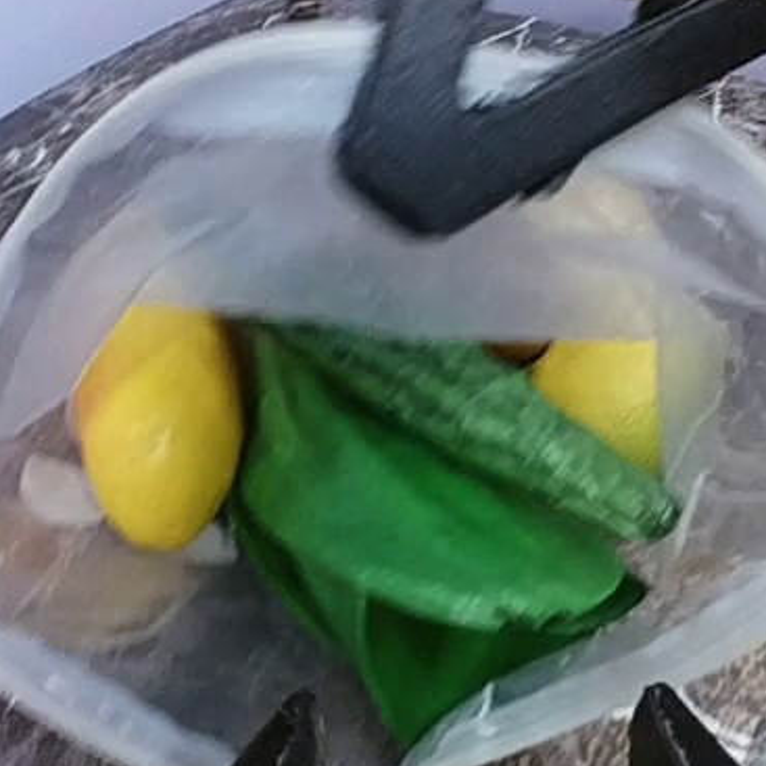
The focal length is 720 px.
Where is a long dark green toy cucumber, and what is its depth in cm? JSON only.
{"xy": [443, 391], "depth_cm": 16.6}
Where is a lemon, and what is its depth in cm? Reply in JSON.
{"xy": [159, 397], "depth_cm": 17.4}
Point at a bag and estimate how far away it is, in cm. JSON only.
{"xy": [49, 620], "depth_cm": 20.3}
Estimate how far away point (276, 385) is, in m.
0.190
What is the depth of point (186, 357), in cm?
18.2
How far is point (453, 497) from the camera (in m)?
0.163
